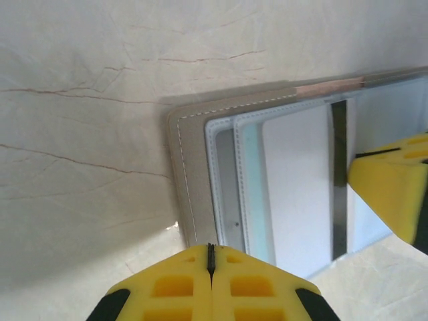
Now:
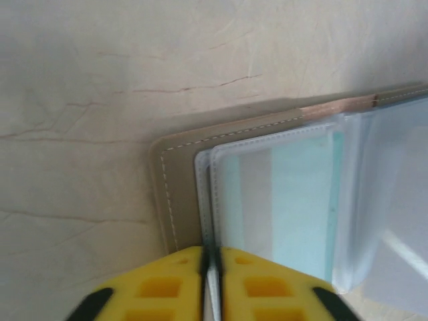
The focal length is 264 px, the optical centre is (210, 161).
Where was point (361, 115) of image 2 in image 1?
[355, 93]
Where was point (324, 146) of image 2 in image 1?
[321, 117]
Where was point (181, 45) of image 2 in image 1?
[198, 22]
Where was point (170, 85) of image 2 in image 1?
[188, 55]
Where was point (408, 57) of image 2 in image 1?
[397, 40]
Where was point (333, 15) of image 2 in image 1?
[327, 0]
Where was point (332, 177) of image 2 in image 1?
[328, 146]
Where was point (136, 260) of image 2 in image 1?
[157, 210]
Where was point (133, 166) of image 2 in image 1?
[156, 124]
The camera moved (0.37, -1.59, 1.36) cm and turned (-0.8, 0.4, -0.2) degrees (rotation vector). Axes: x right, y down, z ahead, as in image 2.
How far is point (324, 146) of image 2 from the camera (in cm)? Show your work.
In image 1: (321, 117)
Lens distortion: small
Corrected for the turn = (321, 117) rotated by (0.8, -0.4, 0.2) degrees = (319, 114)
Shift in y = 114 - 146 = -32 px
Pixels from centre = 114 - 161 = -47 px
Depth = (focal length · move down - pixels from centre · move ahead) / shift = (264 · (-1.59) - (-47) · 1.36) / (-32) = (-419.76 - (-63.92)) / (-32) = -355.84 / (-32) = 11.1 cm
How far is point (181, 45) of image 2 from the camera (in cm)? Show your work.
In image 1: (198, 22)
Lens distortion: small
Corrected for the turn = (198, 22) rotated by (0.8, -0.4, 0.2) degrees = (197, 17)
Shift in y = 17 - 45 = -28 px
Pixels from centre = 17 - 161 = -144 px
Depth = (focal length · move down - pixels from centre · move ahead) / shift = (264 · (-1.59) - (-144) · 1.36) / (-28) = (-419.76 - (-195.84)) / (-28) = -223.92 / (-28) = 8.0 cm
